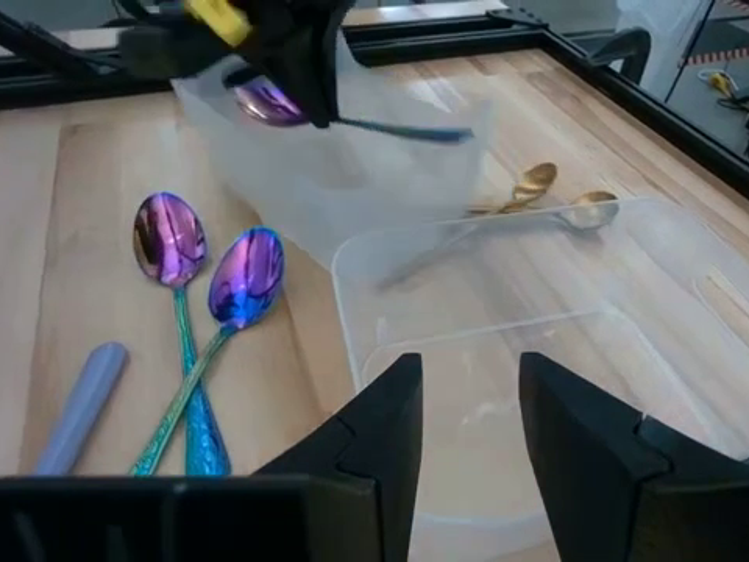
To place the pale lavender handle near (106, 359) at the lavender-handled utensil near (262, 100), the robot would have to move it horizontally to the right in the image.
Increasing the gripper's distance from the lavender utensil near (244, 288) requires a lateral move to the right.
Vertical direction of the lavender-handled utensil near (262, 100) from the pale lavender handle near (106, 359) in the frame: up
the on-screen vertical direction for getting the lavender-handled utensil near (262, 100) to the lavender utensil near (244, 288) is down
